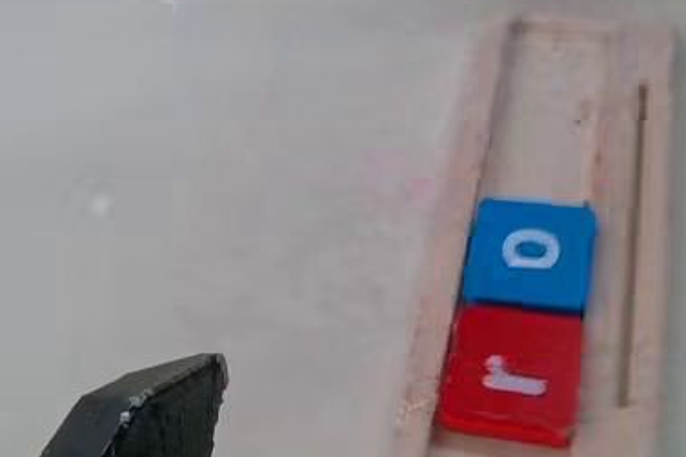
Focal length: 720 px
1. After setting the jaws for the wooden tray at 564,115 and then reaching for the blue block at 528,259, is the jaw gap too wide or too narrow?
too wide
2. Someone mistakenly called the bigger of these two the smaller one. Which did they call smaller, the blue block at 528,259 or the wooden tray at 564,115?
the wooden tray
